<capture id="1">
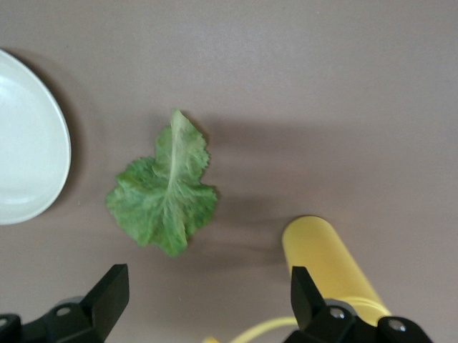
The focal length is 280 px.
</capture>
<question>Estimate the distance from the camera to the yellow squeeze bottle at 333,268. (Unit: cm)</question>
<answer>22 centimetres.</answer>
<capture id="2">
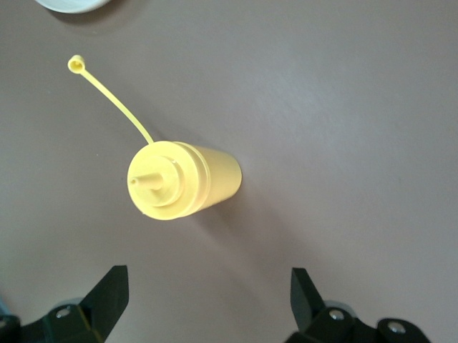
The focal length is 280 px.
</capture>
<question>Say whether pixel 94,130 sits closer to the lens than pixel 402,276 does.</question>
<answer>No.</answer>
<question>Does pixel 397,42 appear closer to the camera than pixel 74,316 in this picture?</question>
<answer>No.</answer>
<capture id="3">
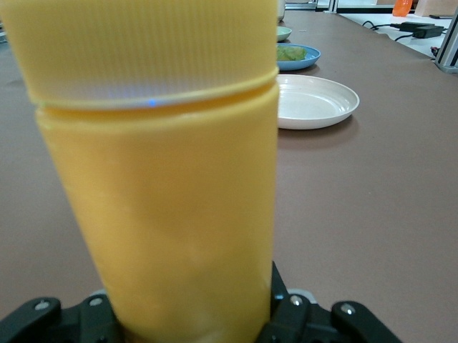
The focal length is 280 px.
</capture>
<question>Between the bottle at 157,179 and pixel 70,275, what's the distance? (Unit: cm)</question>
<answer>19 centimetres.</answer>
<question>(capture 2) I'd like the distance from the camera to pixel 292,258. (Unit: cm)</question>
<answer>35 centimetres.</answer>
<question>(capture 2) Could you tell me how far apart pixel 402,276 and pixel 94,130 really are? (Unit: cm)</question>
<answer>45 centimetres.</answer>
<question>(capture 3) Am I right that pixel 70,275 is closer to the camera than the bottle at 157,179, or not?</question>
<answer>No.</answer>
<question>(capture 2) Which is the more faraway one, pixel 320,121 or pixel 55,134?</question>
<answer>Pixel 55,134.</answer>
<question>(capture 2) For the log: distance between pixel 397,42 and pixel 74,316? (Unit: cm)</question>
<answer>39 centimetres.</answer>
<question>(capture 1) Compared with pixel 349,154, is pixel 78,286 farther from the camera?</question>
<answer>Yes.</answer>
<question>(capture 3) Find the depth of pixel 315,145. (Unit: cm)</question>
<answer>34 centimetres.</answer>
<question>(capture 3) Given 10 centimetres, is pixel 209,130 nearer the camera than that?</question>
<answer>Yes.</answer>
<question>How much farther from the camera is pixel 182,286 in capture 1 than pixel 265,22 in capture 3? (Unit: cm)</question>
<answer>30 centimetres.</answer>
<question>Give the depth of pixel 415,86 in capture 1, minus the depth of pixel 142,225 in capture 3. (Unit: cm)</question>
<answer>22 centimetres.</answer>
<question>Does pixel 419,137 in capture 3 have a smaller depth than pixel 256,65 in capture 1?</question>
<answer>No.</answer>
